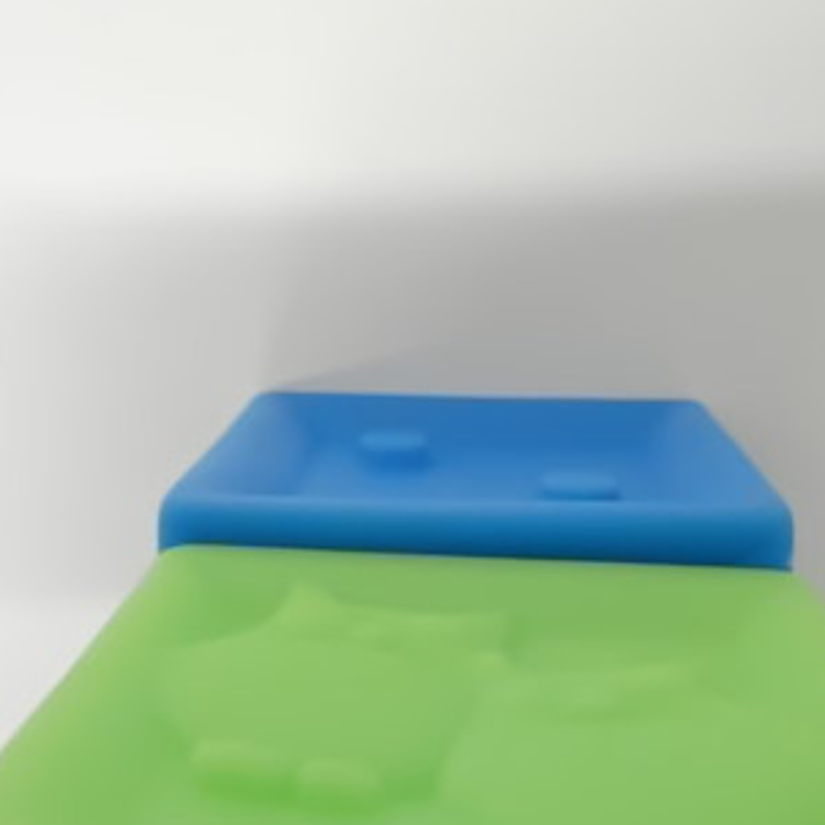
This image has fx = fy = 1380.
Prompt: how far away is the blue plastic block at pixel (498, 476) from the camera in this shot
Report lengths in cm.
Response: Somewhere near 12.8 cm.

